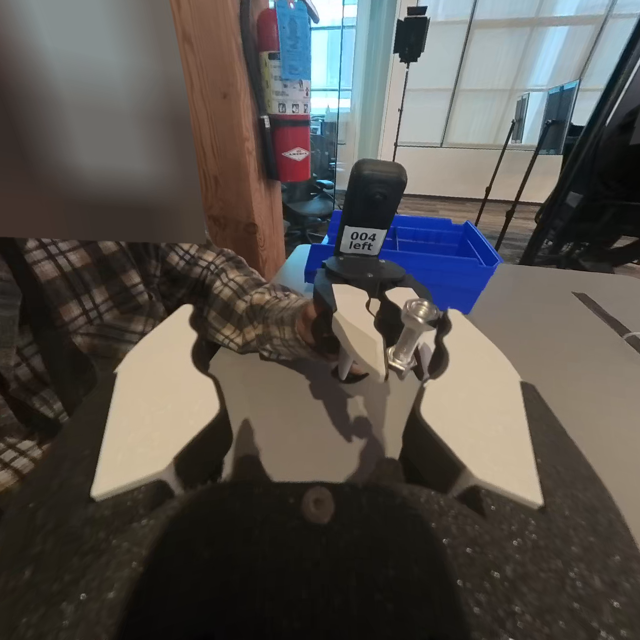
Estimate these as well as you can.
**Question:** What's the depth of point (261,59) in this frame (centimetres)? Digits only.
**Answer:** 55.6

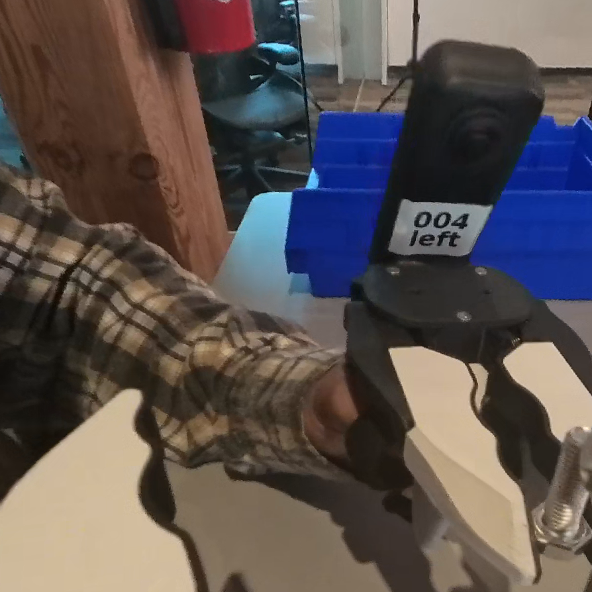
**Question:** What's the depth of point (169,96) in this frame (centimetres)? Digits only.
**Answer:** 78.3

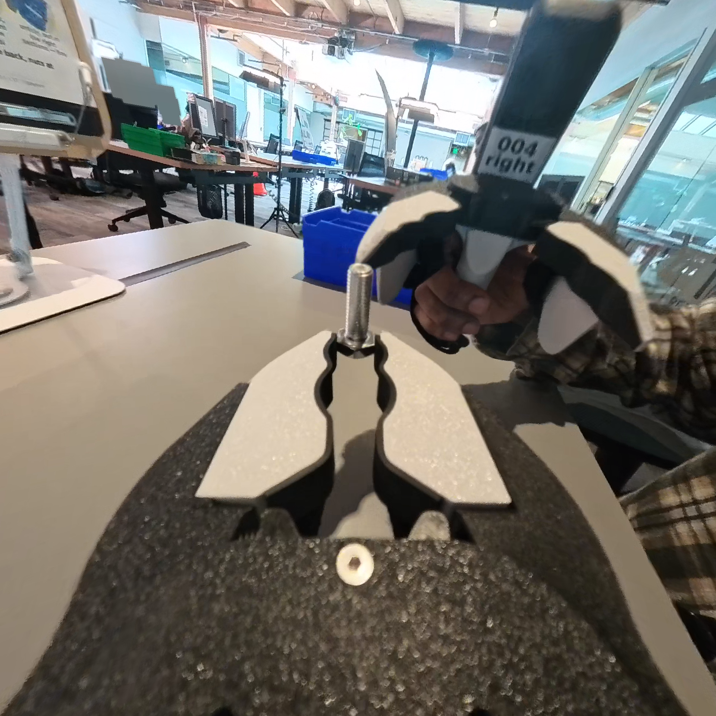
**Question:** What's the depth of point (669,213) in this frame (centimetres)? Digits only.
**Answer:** 301.9

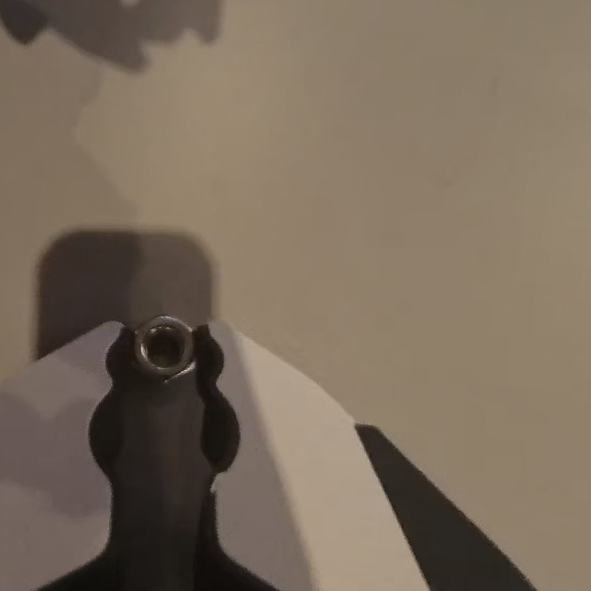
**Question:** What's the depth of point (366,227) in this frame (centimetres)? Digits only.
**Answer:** 17.2

